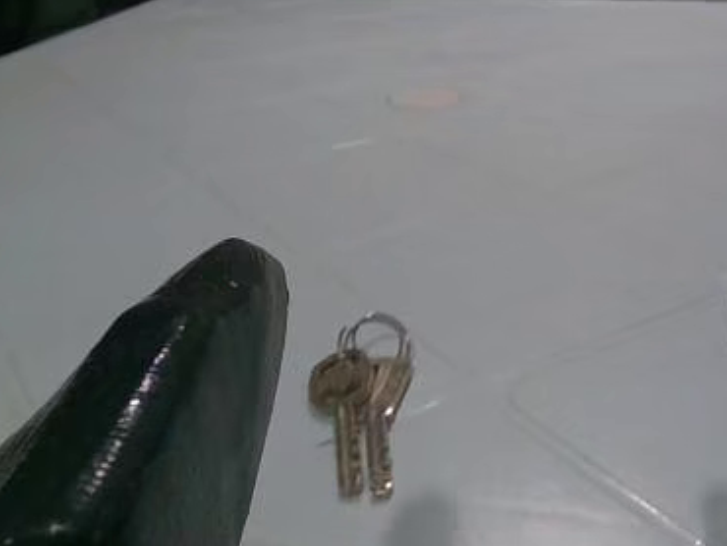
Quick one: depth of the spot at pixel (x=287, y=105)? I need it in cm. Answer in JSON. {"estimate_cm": 50.2}
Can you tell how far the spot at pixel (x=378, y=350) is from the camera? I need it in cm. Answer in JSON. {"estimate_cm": 25.4}
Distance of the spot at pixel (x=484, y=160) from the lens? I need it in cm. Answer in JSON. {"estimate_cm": 39.8}
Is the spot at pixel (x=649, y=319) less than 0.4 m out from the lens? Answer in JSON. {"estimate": true}
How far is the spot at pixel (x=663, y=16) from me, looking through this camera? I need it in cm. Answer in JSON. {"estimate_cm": 74.7}
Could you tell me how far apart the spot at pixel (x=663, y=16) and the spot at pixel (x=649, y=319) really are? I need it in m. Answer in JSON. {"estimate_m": 0.593}
